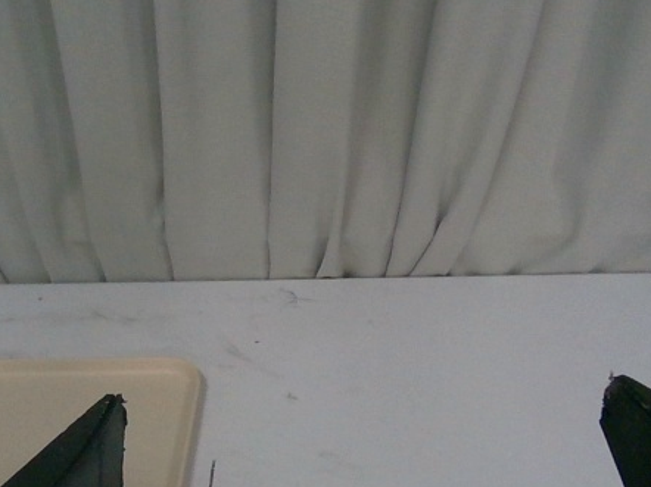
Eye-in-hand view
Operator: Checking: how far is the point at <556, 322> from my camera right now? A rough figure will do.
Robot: 57 cm or so.
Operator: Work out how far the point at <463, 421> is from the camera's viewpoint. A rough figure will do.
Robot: Estimated at 45 cm.
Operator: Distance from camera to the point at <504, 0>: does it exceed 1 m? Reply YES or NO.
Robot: NO
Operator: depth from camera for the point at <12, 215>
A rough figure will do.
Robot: 55 cm or so.
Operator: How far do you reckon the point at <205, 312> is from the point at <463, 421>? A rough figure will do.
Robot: About 26 cm apart.
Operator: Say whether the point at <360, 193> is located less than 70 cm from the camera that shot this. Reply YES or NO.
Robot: YES
